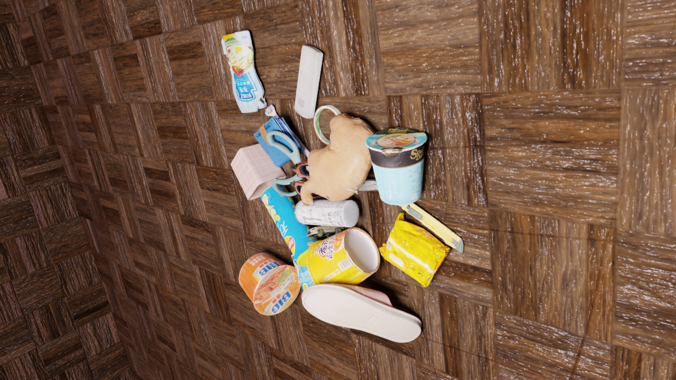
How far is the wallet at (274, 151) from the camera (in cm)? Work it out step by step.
Edges: (264, 123), (290, 160)
Actual size across the line of sight ≈ 10.7 cm
Apparent size = √((290 - 264)² + (160 - 123)²) = 45 px
Focal length ≈ 480 px
Depth = focal length × actual size / apparent size = 480 × 10.7 / 45 = 114.1 cm
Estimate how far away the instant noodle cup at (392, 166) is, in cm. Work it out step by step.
Edges: (399, 127), (399, 206)
Actual size across the line of sight ≈ 14.6 cm
Apparent size = 206 - 127 = 79 px
Depth = focal length × actual size / apparent size = 480 × 14.6 / 79 = 88.7 cm
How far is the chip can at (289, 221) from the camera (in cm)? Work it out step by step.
Edges: (270, 186), (304, 251)
Actual size across the line of sight ≈ 17.6 cm
Apparent size = √((304 - 270)² + (251 - 186)²) = 73 px
Depth = focal length × actual size / apparent size = 480 × 17.6 / 73 = 115.7 cm
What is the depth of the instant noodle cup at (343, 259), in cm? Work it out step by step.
Edges: (306, 261), (380, 261)
Actual size across the line of sight ≈ 16.2 cm
Apparent size = 380 - 306 = 74 px
Depth = focal length × actual size / apparent size = 480 × 16.2 / 74 = 105.1 cm
